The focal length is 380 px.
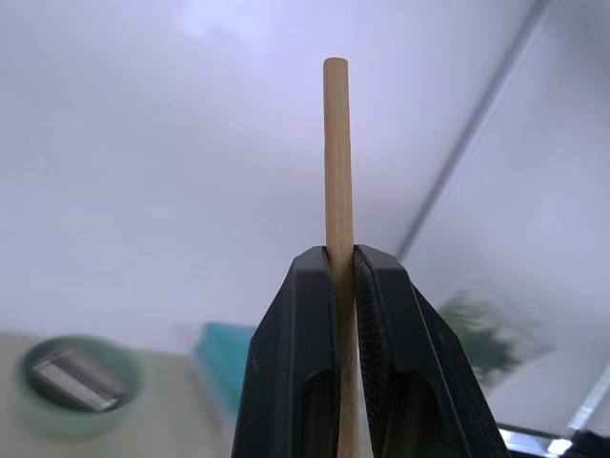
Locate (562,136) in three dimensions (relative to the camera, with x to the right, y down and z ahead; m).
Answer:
(0.555, -0.200, 0.802)

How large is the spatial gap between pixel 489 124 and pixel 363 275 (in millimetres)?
813

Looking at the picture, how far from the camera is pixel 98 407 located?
0.424m

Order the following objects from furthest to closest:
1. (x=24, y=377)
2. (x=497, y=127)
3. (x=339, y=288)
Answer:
(x=497, y=127), (x=24, y=377), (x=339, y=288)

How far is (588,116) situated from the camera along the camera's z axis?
80.4cm

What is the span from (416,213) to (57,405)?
2.185ft

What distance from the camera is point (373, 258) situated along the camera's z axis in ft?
0.280

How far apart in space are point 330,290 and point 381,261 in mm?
17

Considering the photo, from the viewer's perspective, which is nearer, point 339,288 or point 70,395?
point 339,288

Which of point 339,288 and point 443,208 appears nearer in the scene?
point 339,288

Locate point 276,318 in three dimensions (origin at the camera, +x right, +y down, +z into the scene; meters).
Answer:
(-0.005, 0.016, 0.069)

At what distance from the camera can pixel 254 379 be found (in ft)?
0.201

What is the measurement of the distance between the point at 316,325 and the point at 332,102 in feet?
0.225

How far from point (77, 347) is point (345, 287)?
49.7cm

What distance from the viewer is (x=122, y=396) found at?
44.8 cm

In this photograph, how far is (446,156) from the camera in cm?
76.9

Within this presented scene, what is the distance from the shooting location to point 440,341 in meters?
0.065

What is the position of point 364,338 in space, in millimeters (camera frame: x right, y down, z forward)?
(12, 22, 76)

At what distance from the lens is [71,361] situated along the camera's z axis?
45.2 centimetres

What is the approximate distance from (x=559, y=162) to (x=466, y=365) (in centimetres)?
93.2

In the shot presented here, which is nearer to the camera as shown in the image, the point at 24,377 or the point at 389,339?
the point at 389,339

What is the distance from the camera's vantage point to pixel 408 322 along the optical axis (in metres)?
0.066

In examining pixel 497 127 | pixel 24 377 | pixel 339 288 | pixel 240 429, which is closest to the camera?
pixel 240 429
